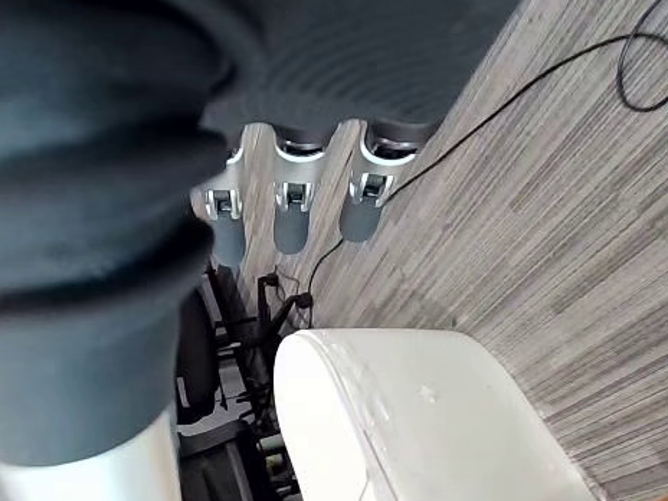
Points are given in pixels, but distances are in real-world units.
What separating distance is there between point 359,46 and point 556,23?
85.1cm

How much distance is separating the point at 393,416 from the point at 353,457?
0.325 ft

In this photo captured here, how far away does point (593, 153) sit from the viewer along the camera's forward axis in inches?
29.64

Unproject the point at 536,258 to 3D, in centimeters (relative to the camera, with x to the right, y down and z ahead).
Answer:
(36.0, 1.8, 85.3)

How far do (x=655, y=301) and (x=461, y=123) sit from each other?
47.4 cm

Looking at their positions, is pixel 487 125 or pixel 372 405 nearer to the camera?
pixel 372 405

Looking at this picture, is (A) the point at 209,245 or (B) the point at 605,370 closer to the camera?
(A) the point at 209,245

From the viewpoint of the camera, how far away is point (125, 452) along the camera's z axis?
6.0cm

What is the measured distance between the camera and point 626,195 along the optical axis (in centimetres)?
72.0

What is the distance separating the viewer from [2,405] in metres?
0.048

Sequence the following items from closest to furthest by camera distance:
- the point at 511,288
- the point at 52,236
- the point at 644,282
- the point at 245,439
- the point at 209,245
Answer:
the point at 52,236 → the point at 209,245 → the point at 644,282 → the point at 511,288 → the point at 245,439

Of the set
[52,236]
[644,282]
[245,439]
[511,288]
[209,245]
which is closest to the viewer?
[52,236]

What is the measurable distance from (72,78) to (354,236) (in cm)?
16.2

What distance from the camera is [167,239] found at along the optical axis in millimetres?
59

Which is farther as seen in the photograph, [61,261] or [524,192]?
[524,192]

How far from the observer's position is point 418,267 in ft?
3.756

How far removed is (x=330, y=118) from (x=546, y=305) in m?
0.859

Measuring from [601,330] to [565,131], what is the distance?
0.326 m

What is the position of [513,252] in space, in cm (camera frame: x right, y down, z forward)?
(33.6, 0.8, 89.3)

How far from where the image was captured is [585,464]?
807 mm

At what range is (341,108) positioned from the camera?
8.0 centimetres

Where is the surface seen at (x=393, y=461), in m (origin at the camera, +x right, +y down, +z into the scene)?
(0.093, 0.331, 0.685)

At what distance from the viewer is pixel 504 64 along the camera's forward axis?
0.869 m
